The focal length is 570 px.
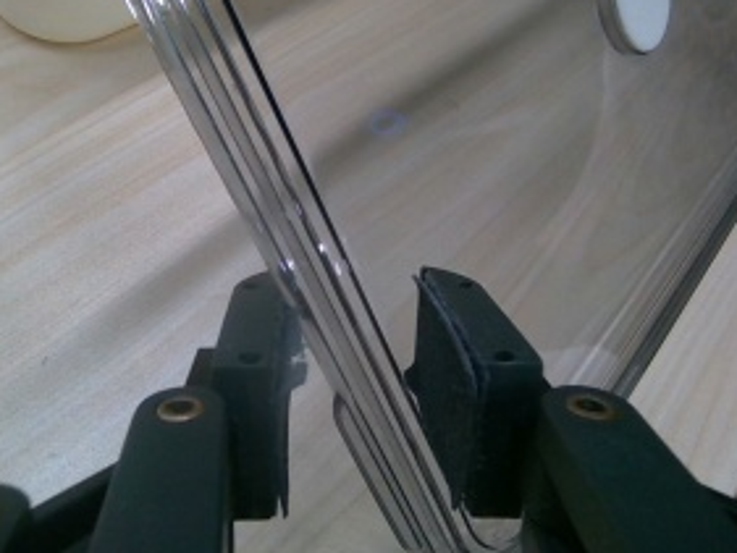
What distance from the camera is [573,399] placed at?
0.074 m

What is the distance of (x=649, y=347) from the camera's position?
20.4 centimetres

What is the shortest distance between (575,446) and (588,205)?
0.180 meters

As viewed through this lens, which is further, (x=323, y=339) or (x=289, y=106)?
(x=289, y=106)

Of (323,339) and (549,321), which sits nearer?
(323,339)

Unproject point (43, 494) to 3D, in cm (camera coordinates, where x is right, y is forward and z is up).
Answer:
(-7.7, 12.6, -5.2)

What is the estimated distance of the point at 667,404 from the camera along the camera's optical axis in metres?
0.194

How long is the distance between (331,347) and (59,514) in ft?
0.139

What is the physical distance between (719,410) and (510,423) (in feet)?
0.518

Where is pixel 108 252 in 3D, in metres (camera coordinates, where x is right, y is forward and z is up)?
(-0.077, 0.160, 0.007)

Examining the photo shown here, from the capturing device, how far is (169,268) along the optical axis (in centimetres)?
16.4

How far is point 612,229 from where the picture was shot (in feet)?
0.744

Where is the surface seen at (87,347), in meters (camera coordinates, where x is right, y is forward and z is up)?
(-0.076, 0.145, -0.019)

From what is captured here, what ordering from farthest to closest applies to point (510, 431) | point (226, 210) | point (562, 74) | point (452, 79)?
point (562, 74)
point (452, 79)
point (226, 210)
point (510, 431)

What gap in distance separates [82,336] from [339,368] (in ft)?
0.309

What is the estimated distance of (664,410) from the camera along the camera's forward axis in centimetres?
19.2

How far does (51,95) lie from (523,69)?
19.4 cm

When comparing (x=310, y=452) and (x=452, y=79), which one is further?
(x=452, y=79)

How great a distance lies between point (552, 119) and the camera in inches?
9.83

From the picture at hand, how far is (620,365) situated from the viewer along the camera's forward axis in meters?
0.197

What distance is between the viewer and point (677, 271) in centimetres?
22.6

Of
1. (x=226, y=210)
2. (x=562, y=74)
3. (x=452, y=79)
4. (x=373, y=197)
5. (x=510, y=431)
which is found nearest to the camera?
(x=510, y=431)

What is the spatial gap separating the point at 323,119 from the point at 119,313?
0.105m
